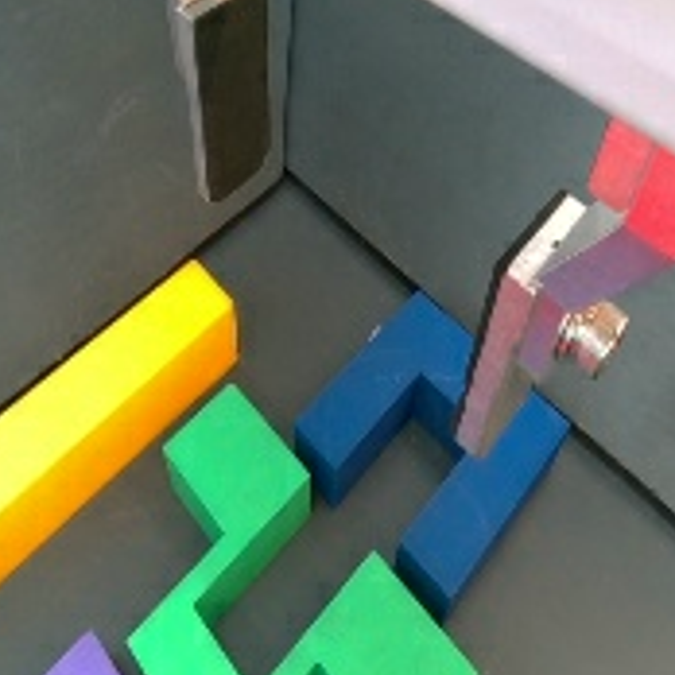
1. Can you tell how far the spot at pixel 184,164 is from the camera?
About 39.5 centimetres.
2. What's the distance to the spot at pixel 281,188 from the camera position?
It's 44.1 centimetres away.
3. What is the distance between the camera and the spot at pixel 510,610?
Somewhere near 29.1 centimetres.
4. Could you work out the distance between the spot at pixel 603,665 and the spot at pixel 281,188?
roughly 30.1 centimetres
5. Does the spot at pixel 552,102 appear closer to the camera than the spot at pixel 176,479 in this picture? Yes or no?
no
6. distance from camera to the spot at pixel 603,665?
Somewhere near 28.0 centimetres.
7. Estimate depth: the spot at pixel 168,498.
About 31.3 centimetres.
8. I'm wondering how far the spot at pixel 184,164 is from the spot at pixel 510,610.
Estimated: 27.9 centimetres.
